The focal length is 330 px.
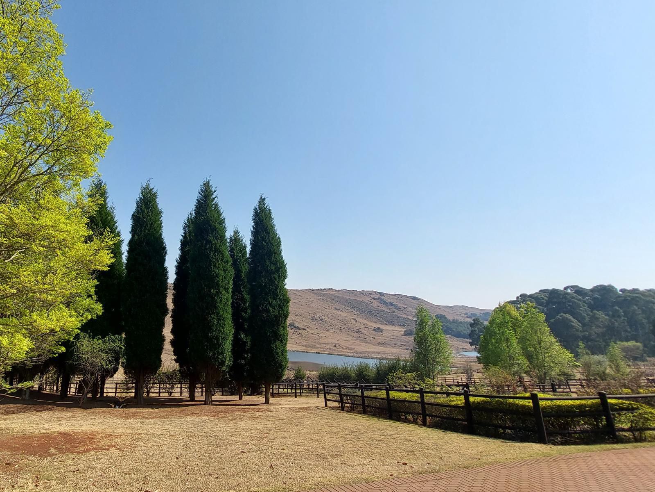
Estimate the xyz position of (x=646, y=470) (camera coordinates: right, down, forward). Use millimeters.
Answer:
(5904, 4147, 6145)

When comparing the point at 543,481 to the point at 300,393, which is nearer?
the point at 543,481

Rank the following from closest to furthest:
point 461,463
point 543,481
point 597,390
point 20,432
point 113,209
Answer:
point 543,481 → point 461,463 → point 20,432 → point 597,390 → point 113,209

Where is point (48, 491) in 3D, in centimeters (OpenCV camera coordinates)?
(-452, 397, 538)

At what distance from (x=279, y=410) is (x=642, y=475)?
550 inches

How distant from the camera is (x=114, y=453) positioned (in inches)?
304

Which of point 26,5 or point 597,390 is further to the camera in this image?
point 597,390

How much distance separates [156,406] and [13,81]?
1694 centimetres

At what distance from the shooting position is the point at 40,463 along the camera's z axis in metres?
6.81

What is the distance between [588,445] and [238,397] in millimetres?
21887

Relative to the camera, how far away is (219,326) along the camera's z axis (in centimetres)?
2014

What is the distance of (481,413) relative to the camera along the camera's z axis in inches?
398

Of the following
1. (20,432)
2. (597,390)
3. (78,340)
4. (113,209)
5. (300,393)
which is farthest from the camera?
(300,393)

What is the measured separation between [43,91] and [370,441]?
468 inches

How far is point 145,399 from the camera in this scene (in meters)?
22.3

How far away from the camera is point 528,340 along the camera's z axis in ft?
101

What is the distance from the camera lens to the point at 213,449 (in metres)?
8.29

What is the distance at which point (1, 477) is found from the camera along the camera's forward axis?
5957 mm

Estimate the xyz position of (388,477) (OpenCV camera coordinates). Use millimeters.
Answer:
(1112, 4226, 6074)

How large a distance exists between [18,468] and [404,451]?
797cm

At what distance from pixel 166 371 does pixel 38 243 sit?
29.3m

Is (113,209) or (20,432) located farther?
(113,209)

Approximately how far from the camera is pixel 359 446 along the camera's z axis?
328 inches
